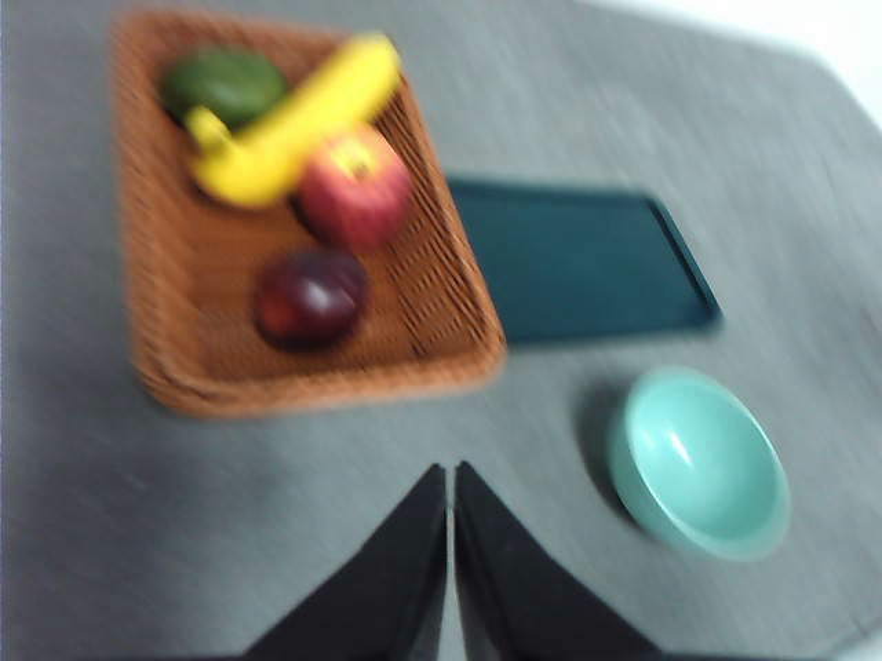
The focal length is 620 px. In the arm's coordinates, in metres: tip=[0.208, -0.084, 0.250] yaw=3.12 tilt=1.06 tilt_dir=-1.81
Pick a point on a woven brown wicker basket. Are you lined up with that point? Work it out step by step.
Woven brown wicker basket: at (427, 338)
Going straight down, the gripper lands: below the picture
Error right in the picture ≈ 0.056 m
Error up in the picture ≈ 0.193 m
Picture right, in the arm's axes = (cos(yaw), sin(yaw)) = (cos(3.12), sin(3.12)) = (-1.000, 0.022)
Picture up, in the arm's axes = (-sin(yaw), cos(yaw)) = (-0.022, -1.000)
Move = error right × picture right + error up × picture up = 0.056 × (-1.000, 0.022) + 0.193 × (-0.022, -1.000) = (-0.060, -0.192) m
Goal = tip + move = (0.208, -0.084) + (-0.060, -0.192) = (0.148, -0.276) m
Length of the move = √((-0.060)² + (-0.192)²) = 0.201 m
Lined up (within 0.02 m)? 0.201 ≥ 0.02, so no
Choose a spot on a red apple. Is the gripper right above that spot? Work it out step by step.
Red apple: at (356, 179)
Going straight down, the gripper lands: below the picture
Error right in the picture ≈ -0.010 m
Error up in the picture ≈ 0.252 m
Picture right, in the arm's axes = (cos(yaw), sin(yaw)) = (cos(3.12), sin(3.12)) = (-1.000, 0.022)
Picture up, in the arm's axes = (-sin(yaw), cos(yaw)) = (-0.022, -1.000)
Move = error right × picture right + error up × picture up = -0.010 × (-1.000, 0.022) + 0.252 × (-0.022, -1.000) = (0.004, -0.252) m
Goal = tip + move = (0.208, -0.084) + (0.004, -0.252) = (0.212, -0.336) m
Length of the move = √(0.004² + (-0.252)²) = 0.252 m
Lined up (within 0.02 m)? 0.252 ≥ 0.02, so no
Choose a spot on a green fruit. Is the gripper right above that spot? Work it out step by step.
Green fruit: at (237, 83)
Going straight down, the gripper lands: below the picture
Error right in the picture ≈ -0.092 m
Error up in the picture ≈ 0.318 m
Picture right, in the arm's axes = (cos(yaw), sin(yaw)) = (cos(3.12), sin(3.12)) = (-1.000, 0.022)
Picture up, in the arm's axes = (-sin(yaw), cos(yaw)) = (-0.022, -1.000)
Move = error right × picture right + error up × picture up = -0.092 × (-1.000, 0.022) + 0.318 × (-0.022, -1.000) = (0.085, -0.320) m
Goal = tip + move = (0.208, -0.084) + (0.085, -0.320) = (0.293, -0.404) m
Length of the move = √(0.085² + (-0.320)²) = 0.331 m
Lined up (within 0.02 m)? 0.331 ≥ 0.02, so no
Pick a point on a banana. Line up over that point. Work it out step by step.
Banana: at (250, 168)
Going straight down, the gripper lands: below the picture
Error right in the picture ≈ -0.070 m
Error up in the picture ≈ 0.246 m
Picture right, in the arm's axes = (cos(yaw), sin(yaw)) = (cos(3.12), sin(3.12)) = (-1.000, 0.022)
Picture up, in the arm's axes = (-sin(yaw), cos(yaw)) = (-0.022, -1.000)
Move = error right × picture right + error up × picture up = -0.070 × (-1.000, 0.022) + 0.246 × (-0.022, -1.000) = (0.065, -0.248) m
Goal = tip + move = (0.208, -0.084) + (0.065, -0.248) = (0.273, -0.332) m
Length of the move = √(0.065² + (-0.248)²) = 0.256 m
Lined up already (within 0.02 m)? 0.256 ≥ 0.02, so no
